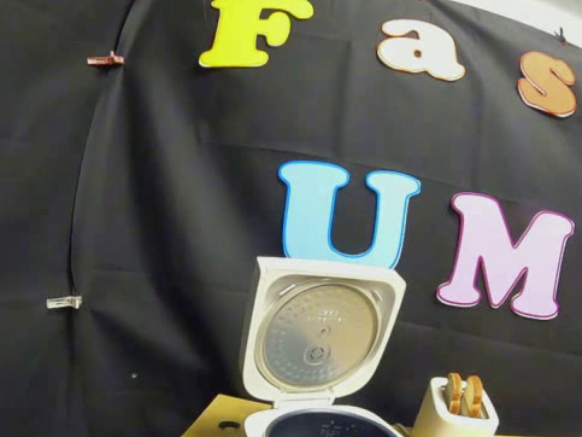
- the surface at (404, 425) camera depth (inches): 32
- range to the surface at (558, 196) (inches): 33
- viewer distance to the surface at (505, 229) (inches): 33
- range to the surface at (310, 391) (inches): 22
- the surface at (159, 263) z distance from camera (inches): 35
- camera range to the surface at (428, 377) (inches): 33
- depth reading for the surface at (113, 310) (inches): 34
